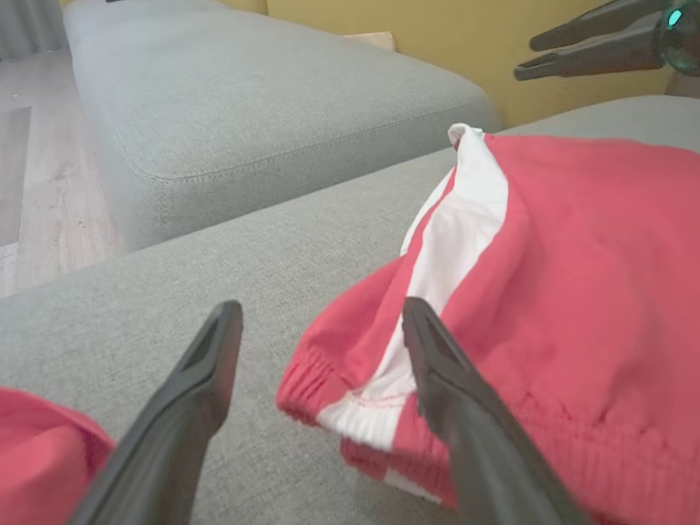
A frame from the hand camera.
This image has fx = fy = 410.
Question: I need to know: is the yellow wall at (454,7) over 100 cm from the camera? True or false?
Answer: False

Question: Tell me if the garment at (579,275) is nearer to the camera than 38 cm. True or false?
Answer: True

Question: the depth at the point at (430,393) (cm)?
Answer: Around 8.2 cm

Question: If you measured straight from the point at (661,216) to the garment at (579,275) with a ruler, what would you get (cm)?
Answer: Around 7.7 cm

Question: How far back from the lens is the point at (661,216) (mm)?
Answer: Around 202 mm

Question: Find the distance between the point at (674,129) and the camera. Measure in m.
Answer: Around 0.405 m

